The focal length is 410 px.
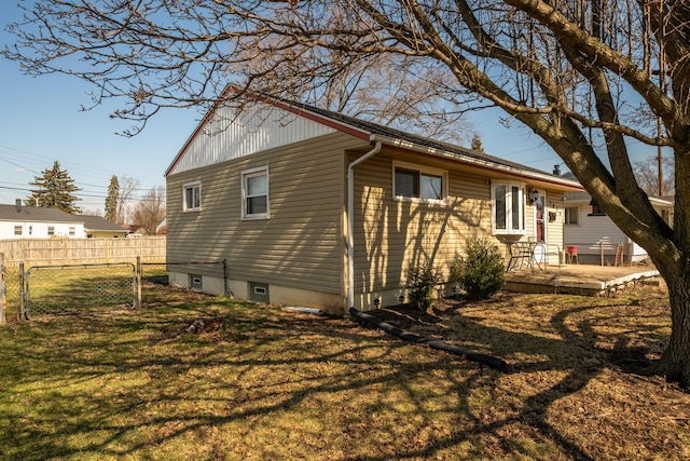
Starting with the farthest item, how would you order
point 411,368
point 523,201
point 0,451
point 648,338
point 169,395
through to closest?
1. point 523,201
2. point 648,338
3. point 411,368
4. point 169,395
5. point 0,451

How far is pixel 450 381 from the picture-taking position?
4.41 metres

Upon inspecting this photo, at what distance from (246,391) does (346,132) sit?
15.7 ft

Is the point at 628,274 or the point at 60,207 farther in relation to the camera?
the point at 60,207

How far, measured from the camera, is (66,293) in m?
11.3

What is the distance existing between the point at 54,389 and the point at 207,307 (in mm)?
4641

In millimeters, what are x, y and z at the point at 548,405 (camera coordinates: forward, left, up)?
(3854, -1912, -1644)

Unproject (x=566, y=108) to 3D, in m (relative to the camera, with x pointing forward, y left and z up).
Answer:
(4.03, -2.18, 1.20)

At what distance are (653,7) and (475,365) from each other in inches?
164

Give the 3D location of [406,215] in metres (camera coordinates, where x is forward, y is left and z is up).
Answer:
(8.72, -1.32, 0.32)

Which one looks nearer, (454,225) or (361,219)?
(361,219)

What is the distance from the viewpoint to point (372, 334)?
6391 mm

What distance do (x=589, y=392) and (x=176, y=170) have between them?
12.0 metres

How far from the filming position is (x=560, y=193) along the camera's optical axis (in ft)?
46.5

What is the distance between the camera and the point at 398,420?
11.7 ft

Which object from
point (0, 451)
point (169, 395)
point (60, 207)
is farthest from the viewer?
point (60, 207)

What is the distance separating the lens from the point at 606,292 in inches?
364

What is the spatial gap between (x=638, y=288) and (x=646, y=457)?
342 inches

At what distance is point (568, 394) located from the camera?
4.09 metres

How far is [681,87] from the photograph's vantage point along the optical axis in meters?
4.02

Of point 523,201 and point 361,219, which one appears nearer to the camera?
point 361,219

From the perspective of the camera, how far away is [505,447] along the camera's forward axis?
3.16 meters

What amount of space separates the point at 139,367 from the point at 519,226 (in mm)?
10197
